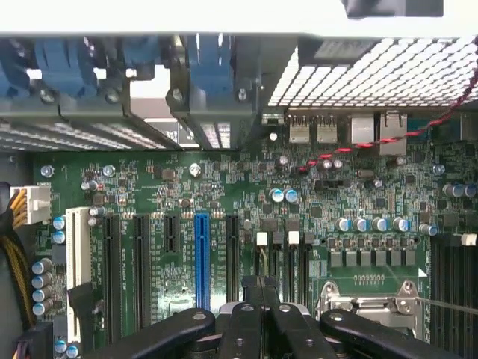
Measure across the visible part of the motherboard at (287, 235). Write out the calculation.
Physical size ≈ 27.2 cm
Opposite edges: (36, 240), (436, 233)
Size in pixels = √((436 − 36)² + (240 − 233)²) = 400 px
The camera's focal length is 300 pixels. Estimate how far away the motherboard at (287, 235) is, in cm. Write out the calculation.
Distance from the camera = focal length × physical size ÷ size in pixels = 300 × 27.2 ÷ 400 = 20.4 cm
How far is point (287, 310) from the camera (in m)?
0.100
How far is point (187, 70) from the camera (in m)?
0.089
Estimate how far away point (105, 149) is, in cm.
18.9
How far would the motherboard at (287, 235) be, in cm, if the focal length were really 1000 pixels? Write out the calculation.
Distance from the camera = focal length × physical size ÷ size in pixels = 1000 × 27.2 ÷ 400 = 68.0 cm
